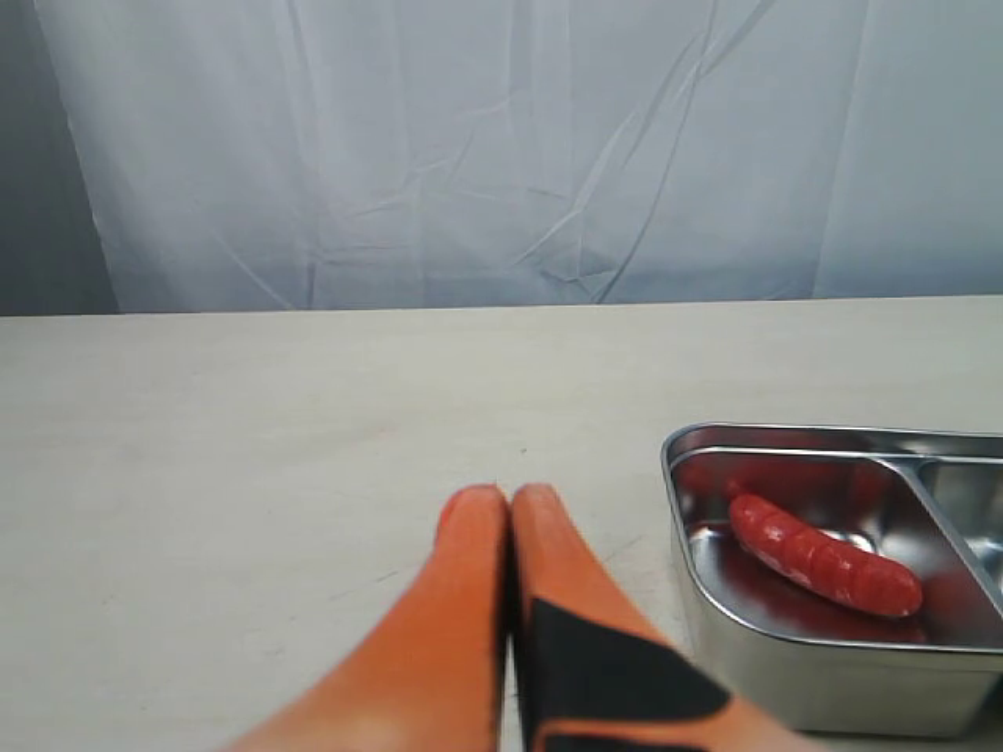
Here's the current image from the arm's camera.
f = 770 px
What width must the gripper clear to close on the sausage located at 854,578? I'd estimate 26 mm.
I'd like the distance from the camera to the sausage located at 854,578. I'd estimate 374 mm.
